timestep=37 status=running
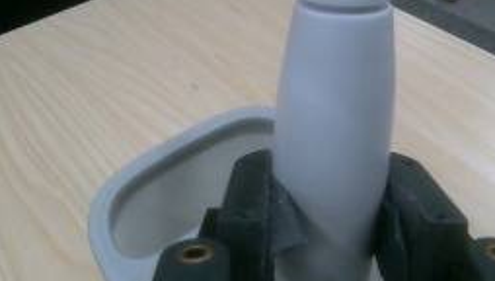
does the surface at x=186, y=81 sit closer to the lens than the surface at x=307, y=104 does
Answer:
no
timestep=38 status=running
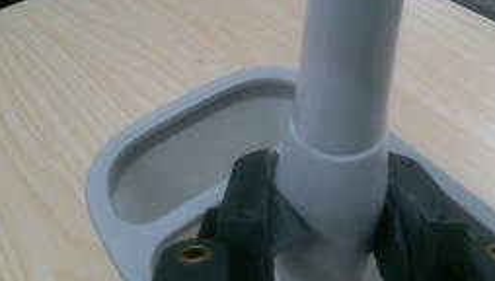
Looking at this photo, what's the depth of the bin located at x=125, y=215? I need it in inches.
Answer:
4.5
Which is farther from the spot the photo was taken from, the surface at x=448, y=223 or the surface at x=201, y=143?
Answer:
surface at x=201, y=143
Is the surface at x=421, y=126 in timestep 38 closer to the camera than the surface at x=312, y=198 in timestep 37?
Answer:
no
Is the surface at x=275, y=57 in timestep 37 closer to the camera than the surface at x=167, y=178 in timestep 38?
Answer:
no
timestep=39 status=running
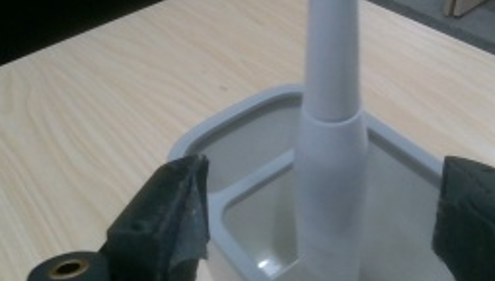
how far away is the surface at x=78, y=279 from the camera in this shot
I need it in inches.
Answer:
2.5
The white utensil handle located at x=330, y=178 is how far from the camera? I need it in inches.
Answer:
4.7
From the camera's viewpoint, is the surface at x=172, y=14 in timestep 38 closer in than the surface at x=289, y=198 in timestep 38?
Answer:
no
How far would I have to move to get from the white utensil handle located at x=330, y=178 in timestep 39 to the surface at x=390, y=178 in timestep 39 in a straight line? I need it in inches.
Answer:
2.1
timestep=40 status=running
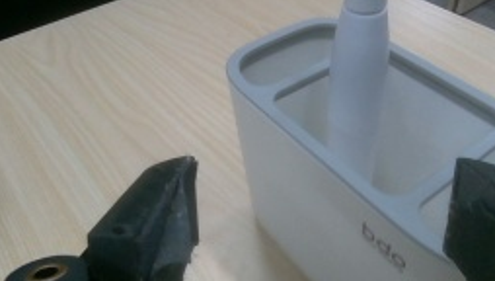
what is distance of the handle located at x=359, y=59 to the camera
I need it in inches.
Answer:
6.2
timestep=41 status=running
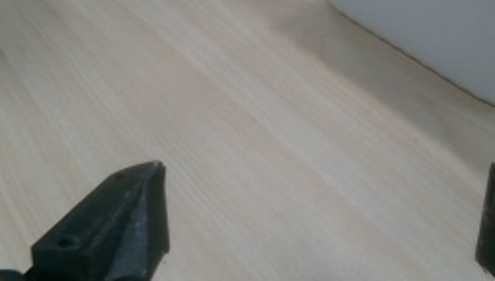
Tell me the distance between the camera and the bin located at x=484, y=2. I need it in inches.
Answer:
6.6
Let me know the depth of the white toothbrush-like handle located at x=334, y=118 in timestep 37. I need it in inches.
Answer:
3.1
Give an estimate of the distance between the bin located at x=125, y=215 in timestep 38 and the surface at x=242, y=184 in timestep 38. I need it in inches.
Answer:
1.7
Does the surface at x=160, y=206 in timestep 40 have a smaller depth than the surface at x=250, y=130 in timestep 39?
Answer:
yes
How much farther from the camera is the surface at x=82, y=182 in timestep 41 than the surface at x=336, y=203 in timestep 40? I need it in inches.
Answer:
1.9
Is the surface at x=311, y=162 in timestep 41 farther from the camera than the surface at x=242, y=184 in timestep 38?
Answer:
yes
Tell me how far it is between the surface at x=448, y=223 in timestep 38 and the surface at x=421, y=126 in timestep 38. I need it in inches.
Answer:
8.3
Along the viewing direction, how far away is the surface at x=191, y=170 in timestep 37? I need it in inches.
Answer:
5.8
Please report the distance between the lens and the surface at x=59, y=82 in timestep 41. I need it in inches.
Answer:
10.0
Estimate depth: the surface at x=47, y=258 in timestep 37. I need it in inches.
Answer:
9.6
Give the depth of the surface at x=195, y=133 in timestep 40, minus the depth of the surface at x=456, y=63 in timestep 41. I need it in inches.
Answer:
5.3
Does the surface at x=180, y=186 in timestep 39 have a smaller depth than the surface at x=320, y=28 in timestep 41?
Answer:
yes
